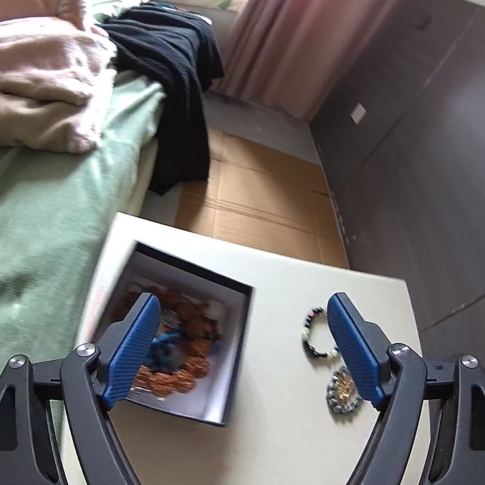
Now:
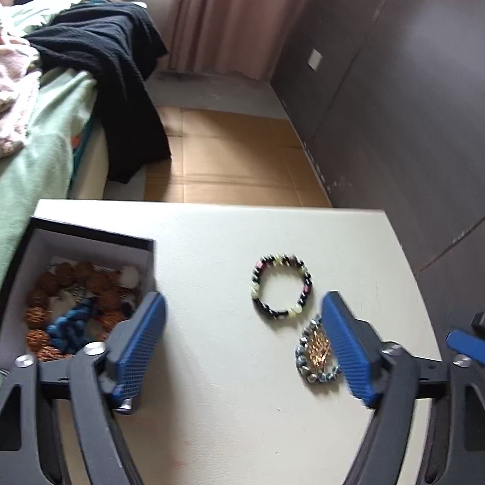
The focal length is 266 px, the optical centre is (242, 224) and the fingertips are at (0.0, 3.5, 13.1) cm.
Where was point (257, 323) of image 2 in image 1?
[302, 361]
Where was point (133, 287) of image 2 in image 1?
[218, 319]
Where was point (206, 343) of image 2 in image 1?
[263, 373]
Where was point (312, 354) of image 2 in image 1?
[340, 390]
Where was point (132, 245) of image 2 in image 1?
[226, 285]
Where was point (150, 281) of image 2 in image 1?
[237, 318]
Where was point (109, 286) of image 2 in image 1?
[198, 315]
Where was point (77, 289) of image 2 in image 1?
[168, 314]
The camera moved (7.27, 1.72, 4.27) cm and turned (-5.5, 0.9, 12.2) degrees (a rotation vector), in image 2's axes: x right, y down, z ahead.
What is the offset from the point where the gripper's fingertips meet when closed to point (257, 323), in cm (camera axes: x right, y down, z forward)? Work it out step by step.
Match in image 1: (302, 361)
Lens distortion: too large to triangulate
Estimated depth ≈ 21.6 cm
Right of the camera ≈ 1.3 cm
Down from the camera ≈ 8.4 cm
Offset = (right, down, depth) − fingertips = (1.3, 8.4, 21.6) − (0.0, 3.5, 13.1) = (1.3, 4.9, 8.5) cm
Between the fingers? no
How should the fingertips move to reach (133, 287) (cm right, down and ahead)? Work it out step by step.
Match in image 1: (218, 319)
Lens distortion: too large to triangulate
Estimated depth ≈ 18.8 cm
Right of the camera ≈ -8.4 cm
Down from the camera ≈ 4.8 cm
Offset = (right, down, depth) − fingertips = (-8.4, 4.8, 18.8) − (0.0, 3.5, 13.1) = (-8.4, 1.3, 5.7) cm
Between the fingers? no
